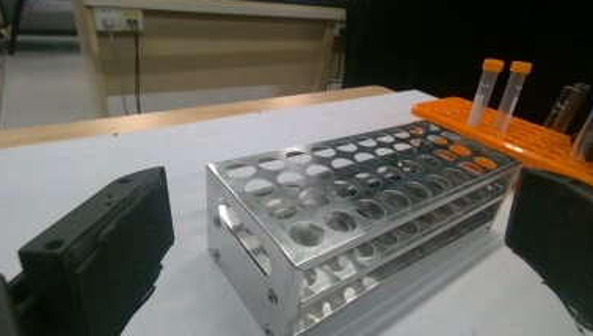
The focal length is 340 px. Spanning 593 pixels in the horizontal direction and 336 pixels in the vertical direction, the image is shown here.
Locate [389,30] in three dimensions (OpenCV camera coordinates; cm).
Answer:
(41.4, -60.8, 150.4)

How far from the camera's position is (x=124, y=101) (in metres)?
1.535

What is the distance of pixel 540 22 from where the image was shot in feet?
3.444

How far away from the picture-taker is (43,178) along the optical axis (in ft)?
1.033

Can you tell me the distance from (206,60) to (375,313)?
1.646m

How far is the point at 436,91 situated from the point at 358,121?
1.024 metres

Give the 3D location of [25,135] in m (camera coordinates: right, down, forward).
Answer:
(-0.326, -0.039, 0.414)

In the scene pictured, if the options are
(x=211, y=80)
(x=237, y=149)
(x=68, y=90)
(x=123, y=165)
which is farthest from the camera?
(x=68, y=90)

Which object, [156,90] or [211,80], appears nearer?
[156,90]

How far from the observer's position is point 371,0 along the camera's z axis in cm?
143.8

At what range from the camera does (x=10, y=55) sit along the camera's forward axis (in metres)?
3.012

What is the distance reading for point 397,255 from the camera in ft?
0.720

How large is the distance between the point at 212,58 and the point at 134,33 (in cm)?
36.7

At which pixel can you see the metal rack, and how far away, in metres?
[347,197], 0.211 metres

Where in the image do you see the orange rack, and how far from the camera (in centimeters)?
(520, 138), 41.0 centimeters

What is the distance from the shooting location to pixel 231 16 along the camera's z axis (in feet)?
5.312

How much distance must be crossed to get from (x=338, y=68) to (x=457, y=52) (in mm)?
815

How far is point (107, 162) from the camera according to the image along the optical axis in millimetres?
350

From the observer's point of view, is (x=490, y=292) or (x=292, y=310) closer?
(x=292, y=310)
